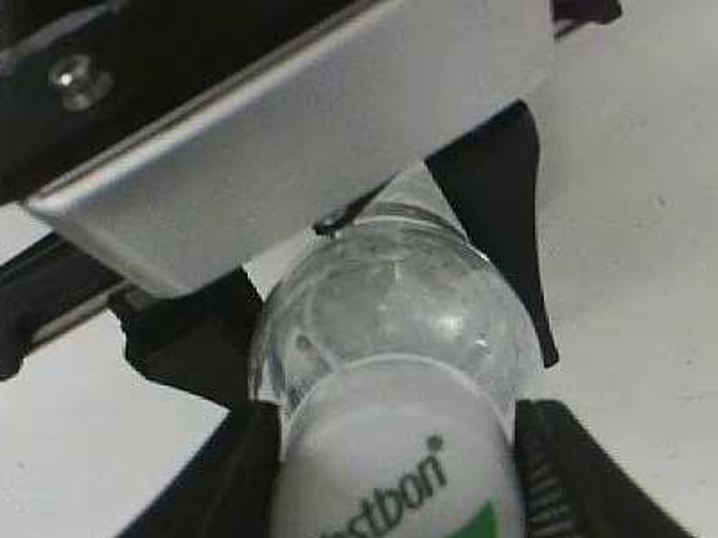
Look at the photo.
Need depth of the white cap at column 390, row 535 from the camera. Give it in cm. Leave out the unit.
9.7

